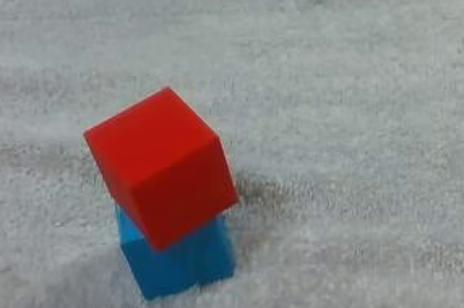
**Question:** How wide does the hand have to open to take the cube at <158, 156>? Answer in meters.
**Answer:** 0.049 meters

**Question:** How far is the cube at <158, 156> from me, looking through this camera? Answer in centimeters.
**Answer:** 36.8 centimeters

